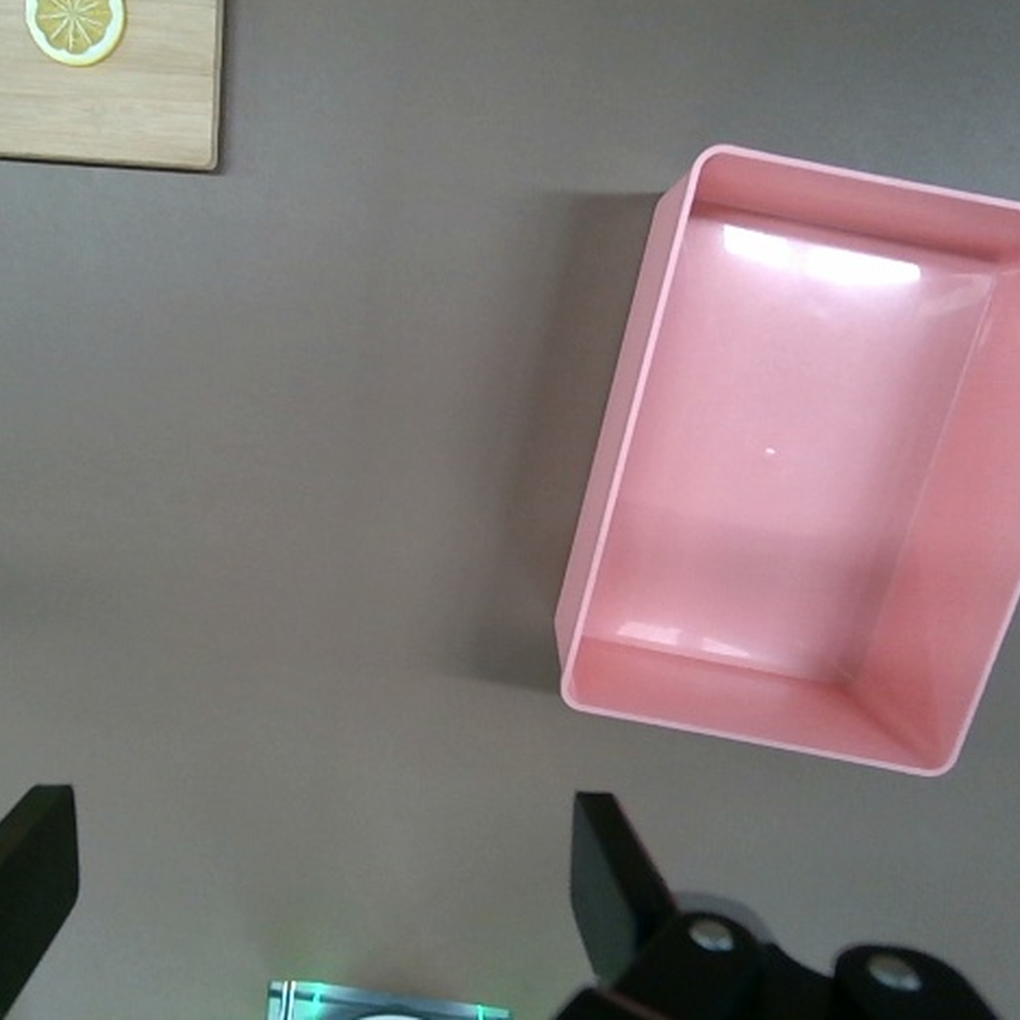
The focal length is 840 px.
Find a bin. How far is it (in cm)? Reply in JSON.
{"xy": [731, 694], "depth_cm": 55.1}
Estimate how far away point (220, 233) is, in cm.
54.4
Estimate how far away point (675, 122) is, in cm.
51.6
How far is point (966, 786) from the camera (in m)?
0.605
